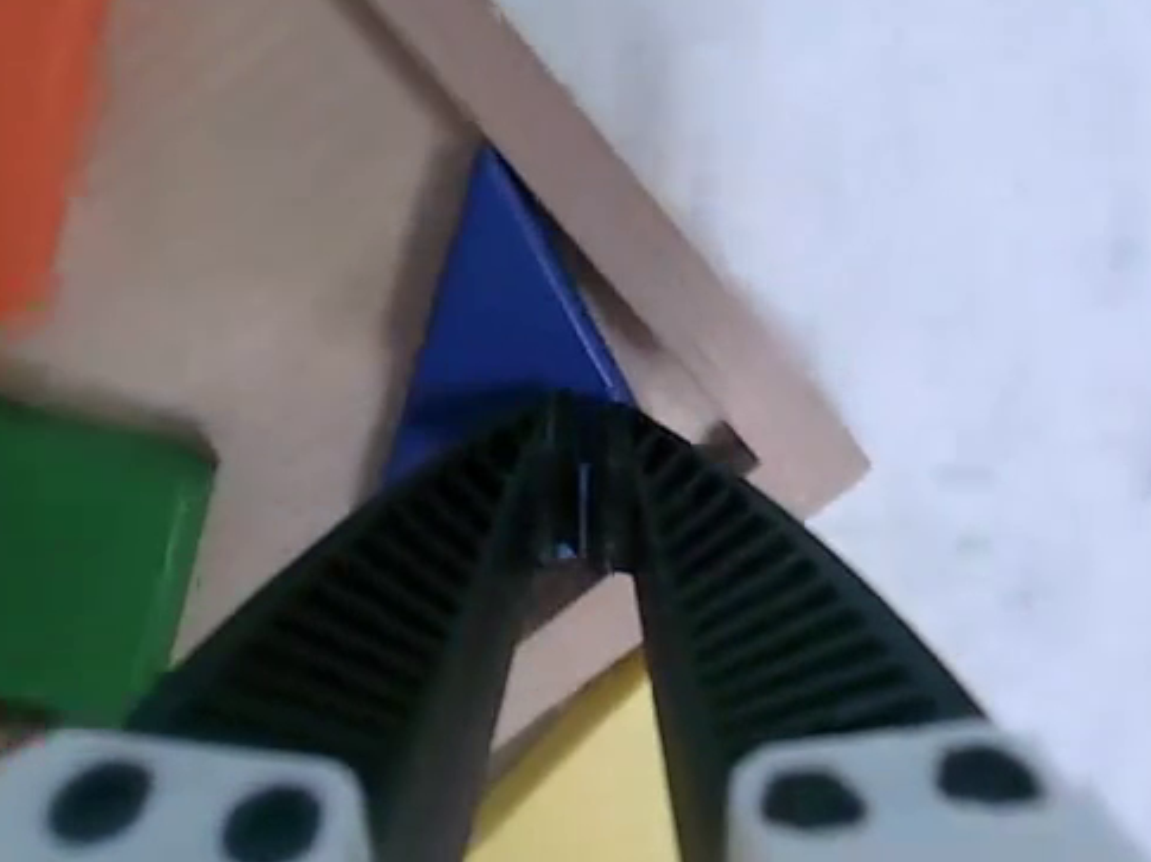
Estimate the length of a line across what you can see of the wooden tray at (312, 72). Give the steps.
Actual size ≈ 6.9 cm
Edge pixels: (72, 399), (512, 30)
Size in the image = √((512 - 72)² + (399 - 30)²) = 574 px
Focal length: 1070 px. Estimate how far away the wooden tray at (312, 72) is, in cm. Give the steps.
Distance from the camera = focal length × actual size / size in the image = 1070 × 6.9 / 574 = 12.9 cm
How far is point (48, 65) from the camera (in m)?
0.115
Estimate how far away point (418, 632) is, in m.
0.093
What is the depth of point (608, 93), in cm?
12.1
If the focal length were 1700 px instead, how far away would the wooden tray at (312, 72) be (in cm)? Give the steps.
Distance from the camera = focal length × actual size / size in the image = 1700 × 6.9 / 574 = 20.4 cm
